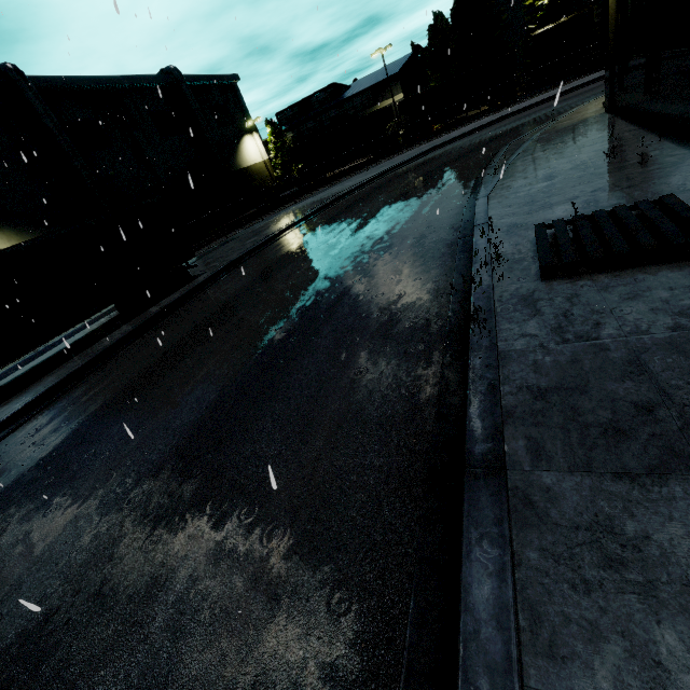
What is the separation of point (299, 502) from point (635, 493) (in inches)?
115

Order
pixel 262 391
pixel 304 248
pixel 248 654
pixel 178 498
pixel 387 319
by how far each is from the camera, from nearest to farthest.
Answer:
pixel 248 654
pixel 178 498
pixel 262 391
pixel 387 319
pixel 304 248

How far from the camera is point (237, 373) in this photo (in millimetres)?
6871

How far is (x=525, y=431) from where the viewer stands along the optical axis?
3143mm

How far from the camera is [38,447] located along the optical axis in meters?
7.32

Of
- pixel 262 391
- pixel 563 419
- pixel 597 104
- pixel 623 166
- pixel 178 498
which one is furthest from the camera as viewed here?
pixel 597 104

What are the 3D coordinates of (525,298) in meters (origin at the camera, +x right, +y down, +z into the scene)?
(2.59, -0.67, 4.95)

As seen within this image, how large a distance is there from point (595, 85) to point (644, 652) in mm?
35407

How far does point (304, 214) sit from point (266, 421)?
741 inches

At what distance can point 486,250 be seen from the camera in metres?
6.78

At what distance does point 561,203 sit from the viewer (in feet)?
24.7

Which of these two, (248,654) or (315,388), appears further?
(315,388)

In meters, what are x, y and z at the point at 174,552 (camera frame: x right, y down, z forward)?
(-1.86, 2.26, 3.76)

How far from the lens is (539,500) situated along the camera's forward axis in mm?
2607

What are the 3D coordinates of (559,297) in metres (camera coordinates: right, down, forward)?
(2.91, -0.65, 4.68)

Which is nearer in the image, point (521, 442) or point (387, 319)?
point (521, 442)

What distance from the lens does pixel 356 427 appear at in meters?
4.38

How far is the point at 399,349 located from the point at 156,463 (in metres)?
4.14

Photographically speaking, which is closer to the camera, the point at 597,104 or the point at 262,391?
the point at 262,391

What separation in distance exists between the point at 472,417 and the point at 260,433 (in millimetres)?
2974

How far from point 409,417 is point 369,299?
3.92 metres

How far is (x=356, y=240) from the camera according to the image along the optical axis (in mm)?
12359

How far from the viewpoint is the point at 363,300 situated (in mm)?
7668
